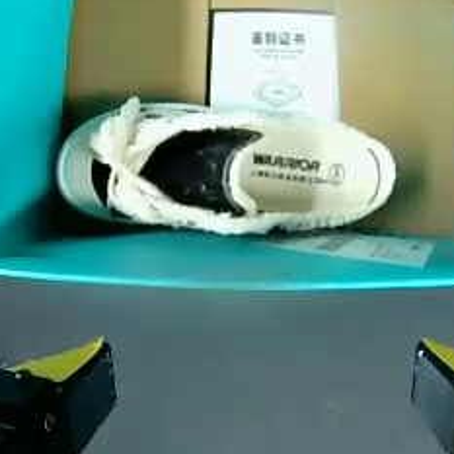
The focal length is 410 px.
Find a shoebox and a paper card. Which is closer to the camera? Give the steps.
Shoebox: at (2, 92), depth ≈ 24.2 cm
Paper card: at (283, 63), depth ≈ 34.5 cm
Comparison: 24.2 < 34.5
Closer: shoebox
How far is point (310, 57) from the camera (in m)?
0.344
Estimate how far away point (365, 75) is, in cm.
34.3
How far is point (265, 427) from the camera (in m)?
0.351
